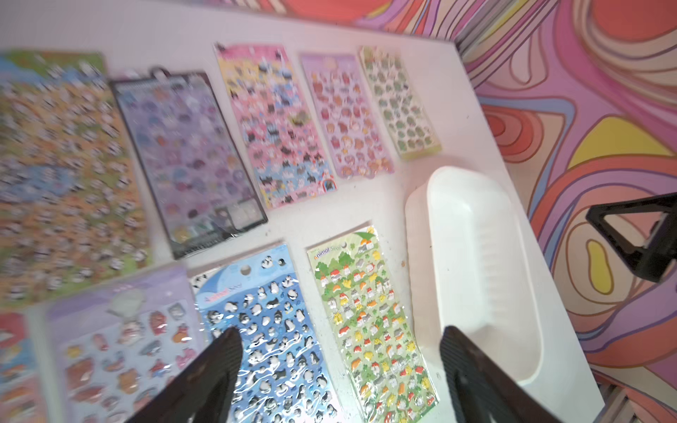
The blue penguin sheet @ [271, 329]: nearer than 30cm to the end effector's fingertips? (yes/no) yes
Are your fingers closer to the white storage box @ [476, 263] or the green sheet @ [370, 315]? the green sheet
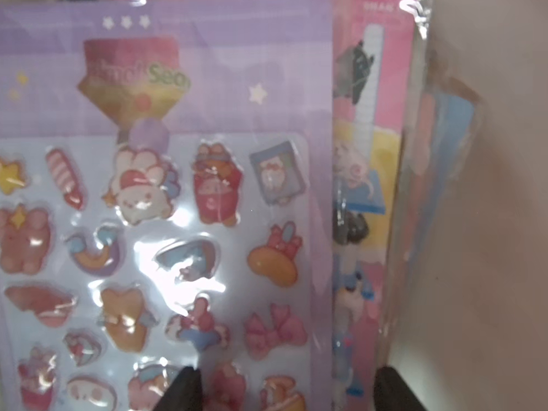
The purple top sheet @ [146, 190]: nearer than 10cm to the end effector's fingertips? (yes/no) yes
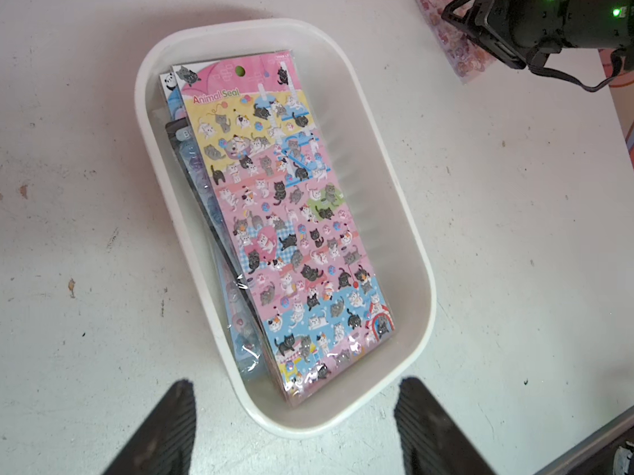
The shallow white plastic box @ [390, 237]: nearer than 30cm to the end effector's fingertips? (yes/no) yes
